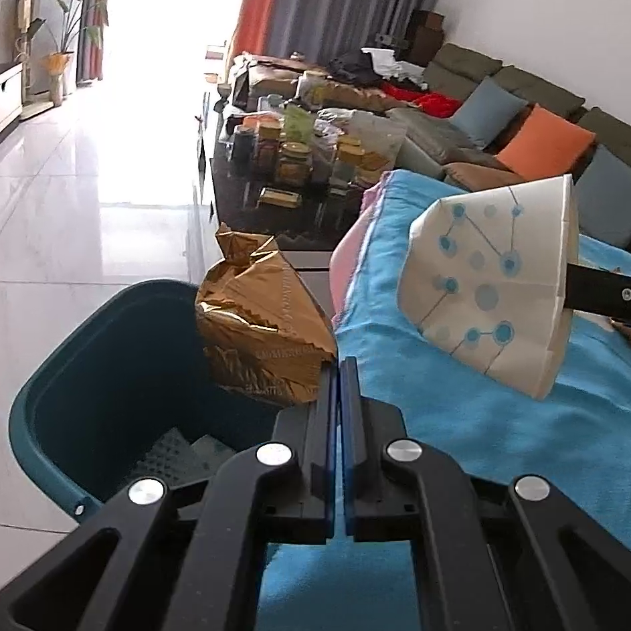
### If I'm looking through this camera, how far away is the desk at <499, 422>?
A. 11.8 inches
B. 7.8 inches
B

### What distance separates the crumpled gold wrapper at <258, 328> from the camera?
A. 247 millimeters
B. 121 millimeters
B

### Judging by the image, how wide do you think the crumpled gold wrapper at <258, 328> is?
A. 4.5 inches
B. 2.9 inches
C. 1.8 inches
C

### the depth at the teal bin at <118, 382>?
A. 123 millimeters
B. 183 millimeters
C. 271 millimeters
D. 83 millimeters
C

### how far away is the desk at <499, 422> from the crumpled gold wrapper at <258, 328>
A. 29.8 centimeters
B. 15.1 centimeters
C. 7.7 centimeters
B

